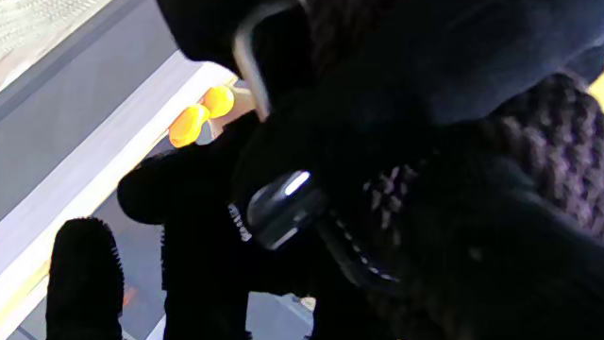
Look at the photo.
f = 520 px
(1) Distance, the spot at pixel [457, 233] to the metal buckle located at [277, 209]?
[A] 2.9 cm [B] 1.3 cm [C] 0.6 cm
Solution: A
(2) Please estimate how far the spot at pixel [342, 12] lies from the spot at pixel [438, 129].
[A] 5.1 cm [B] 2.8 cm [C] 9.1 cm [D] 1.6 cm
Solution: B
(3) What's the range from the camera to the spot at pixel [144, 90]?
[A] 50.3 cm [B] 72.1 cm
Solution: A
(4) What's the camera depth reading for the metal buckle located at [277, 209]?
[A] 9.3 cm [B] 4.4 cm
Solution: A
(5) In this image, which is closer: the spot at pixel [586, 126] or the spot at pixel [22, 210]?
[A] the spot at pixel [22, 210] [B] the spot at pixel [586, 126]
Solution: B
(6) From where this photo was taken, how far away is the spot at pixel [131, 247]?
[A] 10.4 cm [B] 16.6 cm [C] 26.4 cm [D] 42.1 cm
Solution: D
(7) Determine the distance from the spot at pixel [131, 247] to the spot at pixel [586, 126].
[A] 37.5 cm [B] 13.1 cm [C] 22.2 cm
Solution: A
